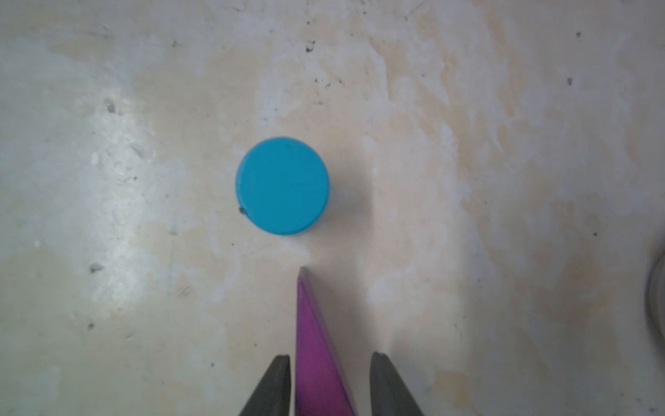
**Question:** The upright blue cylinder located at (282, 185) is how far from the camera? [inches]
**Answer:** about 3.2 inches

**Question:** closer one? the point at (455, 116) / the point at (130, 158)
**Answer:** the point at (130, 158)

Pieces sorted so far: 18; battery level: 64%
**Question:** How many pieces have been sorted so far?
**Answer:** 18 pieces

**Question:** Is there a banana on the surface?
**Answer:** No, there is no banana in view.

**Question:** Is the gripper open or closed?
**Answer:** Open

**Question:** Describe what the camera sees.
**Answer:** A round blue object and a pointed purple piece sit on a pale, worn surface with dark specks and tan patches. Two dark gripper fingers reach in from the bottom edge, on either side of the purple piece. Part of a grey rounded object shows at the right edge.

